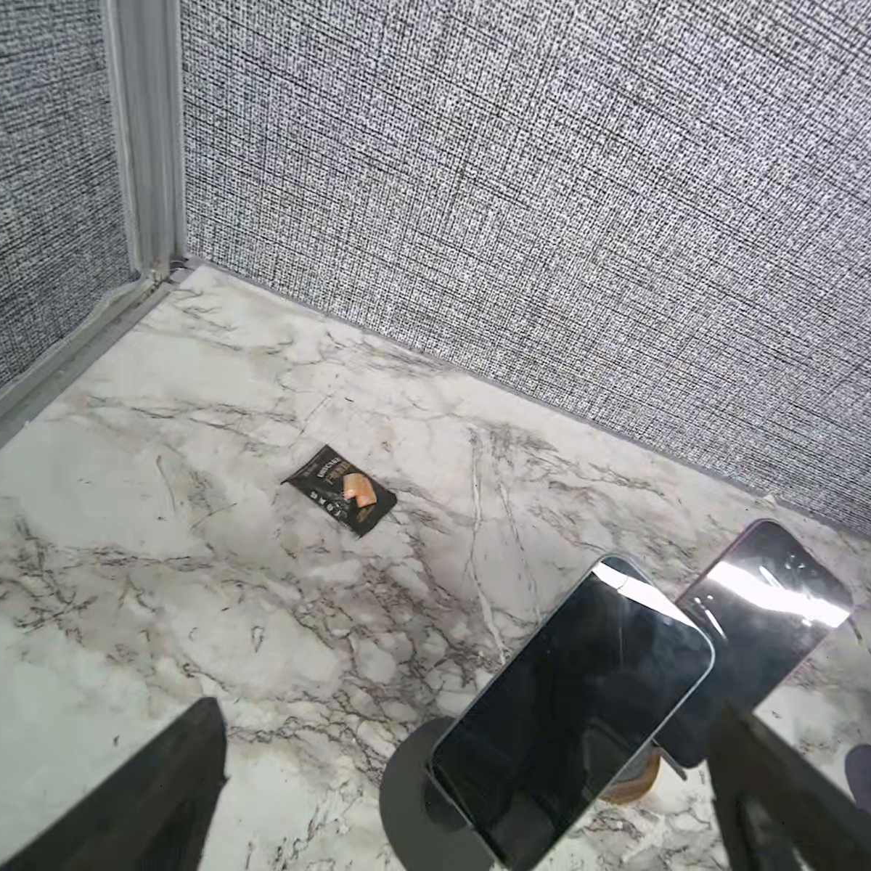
The location of the dark round stand at column 435, row 842: how do I move the black snack packet at column 329, row 476 there, using the camera's left/right, up/down and forward/back?
(1) 3.5 inches left; 7.6 inches up; 4.1 inches back (2) 3.5 inches left; 7.6 inches down; 4.1 inches back (3) 3.5 inches right; 7.6 inches down; 4.1 inches back (4) 3.5 inches right; 7.6 inches up; 4.1 inches back
Answer: (3) 3.5 inches right; 7.6 inches down; 4.1 inches back
Is the black snack packet at column 329, row 476 too wide to fit between gripper fingers opened all the way to 2 inches?
(1) No (2) Yes
Answer: (1) No
